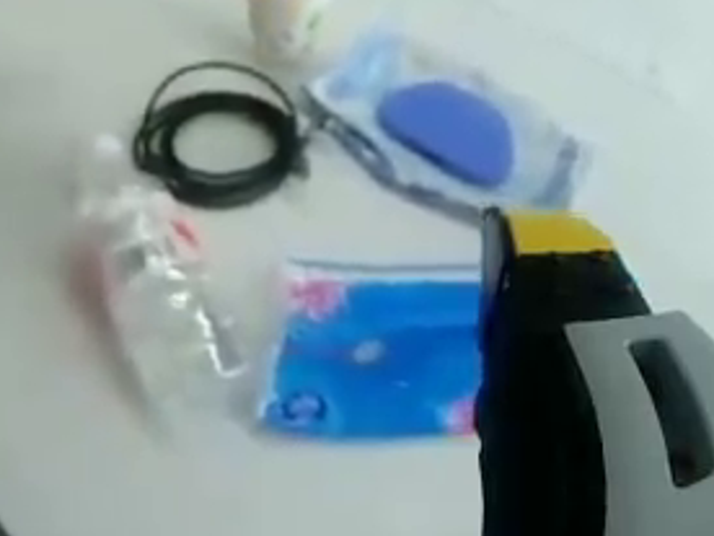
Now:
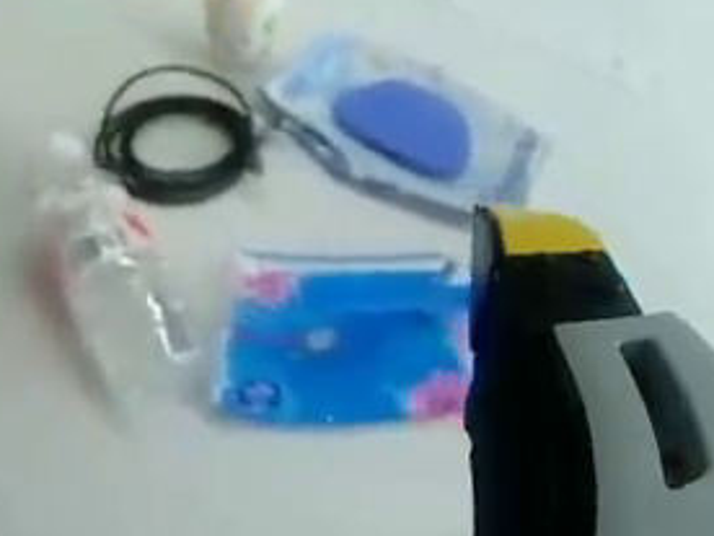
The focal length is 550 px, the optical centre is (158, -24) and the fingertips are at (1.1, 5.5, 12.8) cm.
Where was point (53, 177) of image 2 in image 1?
[95, 176]
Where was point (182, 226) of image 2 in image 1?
[227, 231]
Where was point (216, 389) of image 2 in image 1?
[261, 403]
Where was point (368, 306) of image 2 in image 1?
[416, 318]
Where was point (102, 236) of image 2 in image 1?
[148, 245]
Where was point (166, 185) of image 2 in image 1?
[209, 187]
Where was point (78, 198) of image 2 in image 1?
[123, 204]
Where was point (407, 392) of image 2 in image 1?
[448, 406]
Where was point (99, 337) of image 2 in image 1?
[141, 348]
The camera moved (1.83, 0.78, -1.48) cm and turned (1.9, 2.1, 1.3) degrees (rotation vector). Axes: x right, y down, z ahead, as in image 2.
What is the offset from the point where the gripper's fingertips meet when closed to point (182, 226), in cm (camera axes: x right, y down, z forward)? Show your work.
Same point in image 1: (227, 231)
Lens distortion: too large to triangulate
Depth by eye ~ 31.2 cm
Right of the camera ~ 1.5 cm
Down from the camera ~ 15.3 cm
Offset = (right, down, depth) - fingertips = (1.5, 15.3, 31.2) - (1.1, 5.5, 12.8) = (0.4, 9.8, 18.4) cm
Would closing now pinch that exact spot? no
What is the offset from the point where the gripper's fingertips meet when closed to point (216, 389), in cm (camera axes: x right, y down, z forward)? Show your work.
Same point in image 1: (261, 403)
Lens distortion: too large to triangulate
Depth by eye ~ 20.5 cm
Right of the camera ~ 2.7 cm
Down from the camera ~ 19.5 cm
Offset = (right, down, depth) - fingertips = (2.7, 19.5, 20.5) - (1.1, 5.5, 12.8) = (1.6, 14.0, 7.7) cm
Would closing now pinch that exact spot? no
